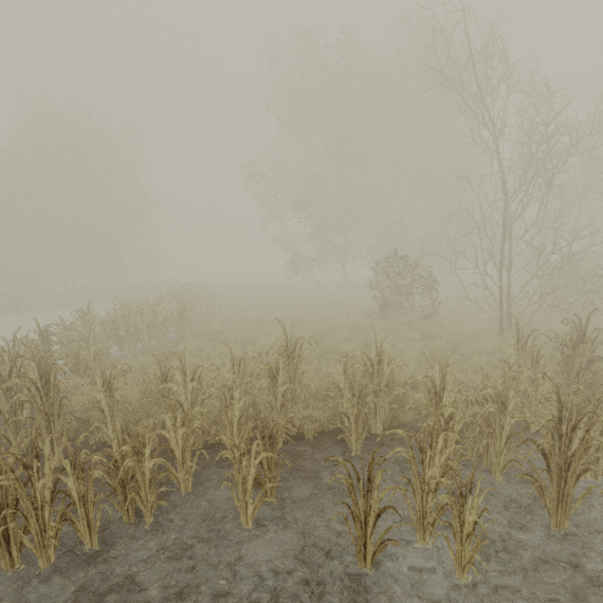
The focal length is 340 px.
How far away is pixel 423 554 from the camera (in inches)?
148

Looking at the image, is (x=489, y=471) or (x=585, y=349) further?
(x=585, y=349)

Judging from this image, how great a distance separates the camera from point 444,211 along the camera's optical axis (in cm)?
2361

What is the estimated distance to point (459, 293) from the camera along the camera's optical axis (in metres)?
21.2

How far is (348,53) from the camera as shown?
2491cm

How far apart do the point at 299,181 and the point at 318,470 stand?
25.5 meters

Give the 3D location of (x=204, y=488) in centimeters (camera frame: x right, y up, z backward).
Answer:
(-143, -274, -488)

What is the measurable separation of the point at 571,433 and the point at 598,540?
1.32 meters

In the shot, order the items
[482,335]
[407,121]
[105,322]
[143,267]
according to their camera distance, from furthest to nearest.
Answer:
[143,267] → [407,121] → [105,322] → [482,335]

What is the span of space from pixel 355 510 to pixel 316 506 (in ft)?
3.98

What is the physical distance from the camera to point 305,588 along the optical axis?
3399 mm

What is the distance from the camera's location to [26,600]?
10.8 ft

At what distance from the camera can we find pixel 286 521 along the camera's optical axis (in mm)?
4259

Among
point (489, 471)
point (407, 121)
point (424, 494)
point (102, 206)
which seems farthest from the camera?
point (102, 206)

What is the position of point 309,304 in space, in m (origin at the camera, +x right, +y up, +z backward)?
(0.41, -0.17, -19.09)

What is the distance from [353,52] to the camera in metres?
22.0

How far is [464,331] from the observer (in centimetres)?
1136

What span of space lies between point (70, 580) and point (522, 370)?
747cm

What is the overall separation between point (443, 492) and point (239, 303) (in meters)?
17.8

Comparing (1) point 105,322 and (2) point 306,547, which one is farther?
(1) point 105,322

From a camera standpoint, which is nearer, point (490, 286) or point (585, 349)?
point (585, 349)

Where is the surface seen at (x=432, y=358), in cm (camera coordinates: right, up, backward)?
(355, -156, -938)

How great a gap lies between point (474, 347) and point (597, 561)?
621 cm
